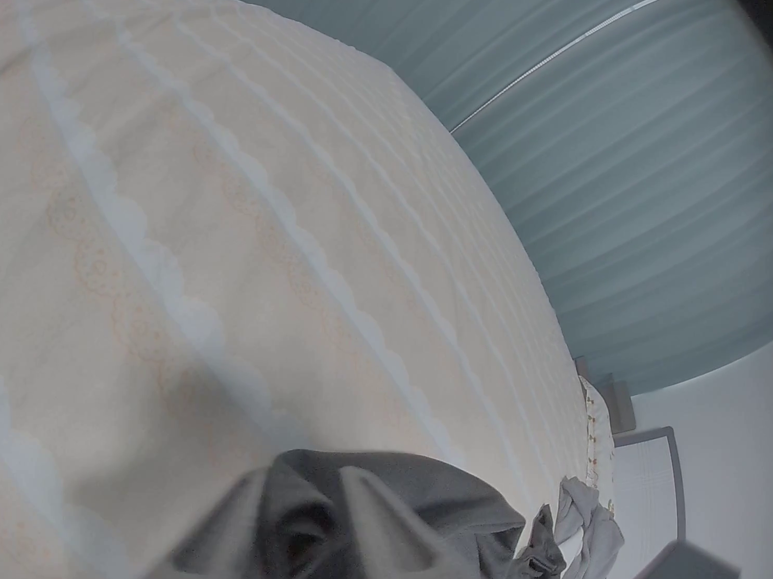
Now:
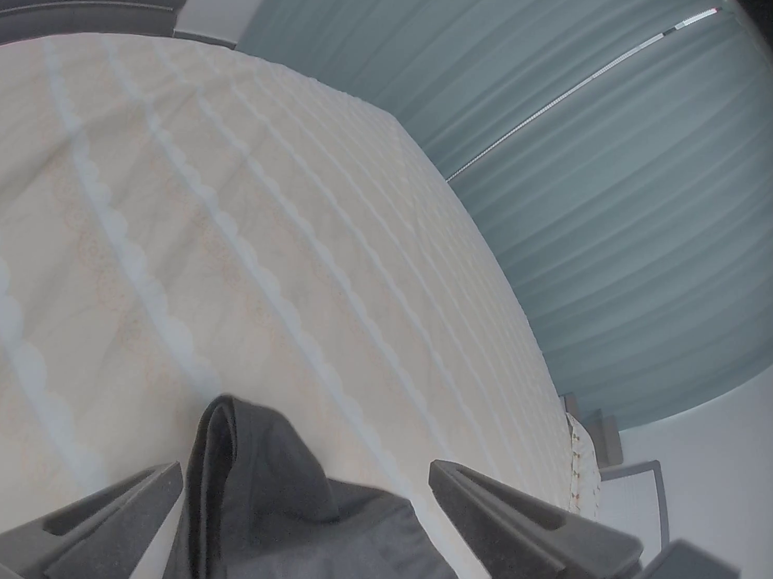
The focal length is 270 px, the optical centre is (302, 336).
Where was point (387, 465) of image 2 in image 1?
[419, 406]
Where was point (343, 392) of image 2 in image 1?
[358, 306]
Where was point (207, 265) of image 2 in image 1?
[172, 146]
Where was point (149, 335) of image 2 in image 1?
[86, 215]
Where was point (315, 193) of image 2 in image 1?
[308, 104]
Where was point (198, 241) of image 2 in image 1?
[164, 125]
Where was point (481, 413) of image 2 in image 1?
[511, 358]
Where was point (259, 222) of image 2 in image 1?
[241, 115]
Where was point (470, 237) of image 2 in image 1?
[479, 185]
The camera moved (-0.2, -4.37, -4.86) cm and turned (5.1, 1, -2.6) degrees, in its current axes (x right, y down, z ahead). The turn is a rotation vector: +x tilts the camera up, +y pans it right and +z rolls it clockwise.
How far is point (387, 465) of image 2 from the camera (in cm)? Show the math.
Same point in image 1: (419, 406)
Lens distortion: too large to triangulate
Depth by eye: about 19.8 cm
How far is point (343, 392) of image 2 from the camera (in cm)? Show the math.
Same point in image 1: (358, 306)
Lens distortion: small
With the camera's turn undone = (358, 306) rotated by (-5.1, -1, 2.6) degrees = (354, 333)
Disparity in y = 333 - 392 = -59 px
Pixels from centre = 333 - 336 = -3 px
Depth = (focal length * move down - pixels from centre * move ahead) / disparity = (270 * (-4.37) - (-3) * (-4.86)) / (-59) = (-1179.9 - 14.58) / (-59) = -1194.48 / (-59) = 20.2 cm
